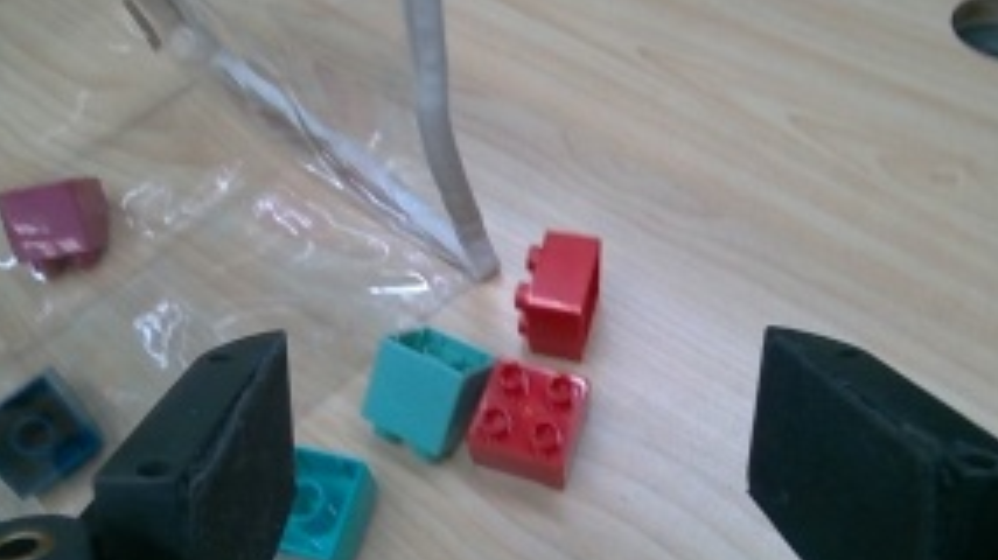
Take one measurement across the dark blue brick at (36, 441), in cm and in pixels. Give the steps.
True span ~ 3.3 cm
Opposite edges: (5, 400), (64, 478)
Span in the image = sqrt((64 - 5)**2 + (478 - 400)**2) = 98 px
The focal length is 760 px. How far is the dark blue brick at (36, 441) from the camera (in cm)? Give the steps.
Distance = focal length * true span / span in the image = 760 * 3.3 / 98 = 25.6 cm
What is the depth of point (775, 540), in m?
0.225
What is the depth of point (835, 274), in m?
0.270
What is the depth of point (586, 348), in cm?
26.8
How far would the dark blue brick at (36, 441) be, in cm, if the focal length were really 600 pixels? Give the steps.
Distance = focal length * true span / span in the image = 600 * 3.3 / 98 = 20.2 cm
